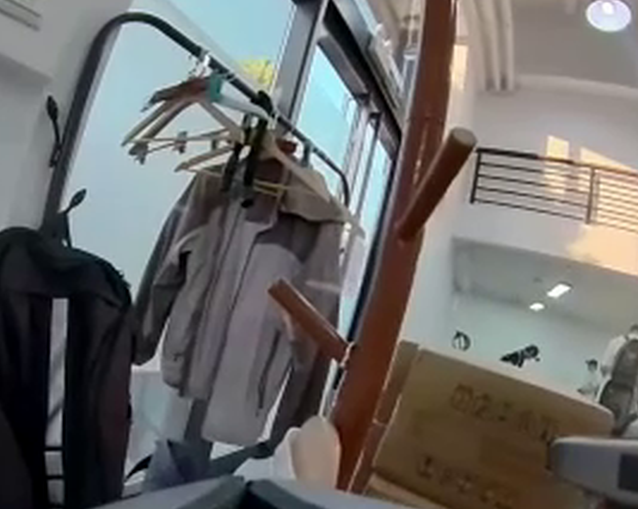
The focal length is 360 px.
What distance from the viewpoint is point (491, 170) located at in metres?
4.849

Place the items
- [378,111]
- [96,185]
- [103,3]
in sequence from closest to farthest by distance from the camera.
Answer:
[103,3] → [96,185] → [378,111]

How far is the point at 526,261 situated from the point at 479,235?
0.756 m

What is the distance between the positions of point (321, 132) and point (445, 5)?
5.742ft

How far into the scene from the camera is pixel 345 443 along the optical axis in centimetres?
27.4

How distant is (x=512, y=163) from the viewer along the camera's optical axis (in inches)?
188.53

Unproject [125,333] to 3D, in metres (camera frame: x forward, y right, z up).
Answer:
(0.485, -0.292, -0.116)

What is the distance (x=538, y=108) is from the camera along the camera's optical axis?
15.844ft

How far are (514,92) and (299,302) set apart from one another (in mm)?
5998

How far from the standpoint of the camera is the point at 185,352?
3.039 feet

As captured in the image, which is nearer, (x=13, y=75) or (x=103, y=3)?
(x=13, y=75)

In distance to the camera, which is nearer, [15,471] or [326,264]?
[15,471]

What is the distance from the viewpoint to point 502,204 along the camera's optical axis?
4.689m

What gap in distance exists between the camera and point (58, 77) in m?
0.478

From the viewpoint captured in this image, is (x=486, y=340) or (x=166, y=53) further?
(x=486, y=340)

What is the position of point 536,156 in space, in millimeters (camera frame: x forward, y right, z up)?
(4692, 2945, 1358)

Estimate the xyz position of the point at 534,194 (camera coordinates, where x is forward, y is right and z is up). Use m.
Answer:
(4.620, 2.840, 0.829)

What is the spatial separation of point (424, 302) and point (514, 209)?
78.07 inches

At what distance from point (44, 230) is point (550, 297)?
576.2 cm

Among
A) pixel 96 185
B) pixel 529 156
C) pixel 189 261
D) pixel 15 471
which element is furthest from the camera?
pixel 529 156

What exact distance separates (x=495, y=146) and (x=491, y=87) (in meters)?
0.983

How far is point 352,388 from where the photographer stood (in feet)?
0.912

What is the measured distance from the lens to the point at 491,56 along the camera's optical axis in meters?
4.527
